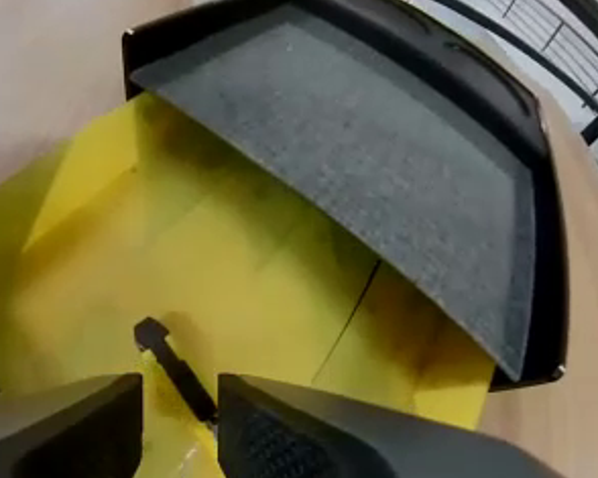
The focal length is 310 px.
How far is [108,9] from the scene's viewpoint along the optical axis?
9.37 inches

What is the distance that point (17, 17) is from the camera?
0.193m

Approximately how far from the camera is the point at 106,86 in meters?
0.195

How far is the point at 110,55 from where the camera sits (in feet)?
0.687

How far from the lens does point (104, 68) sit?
202mm

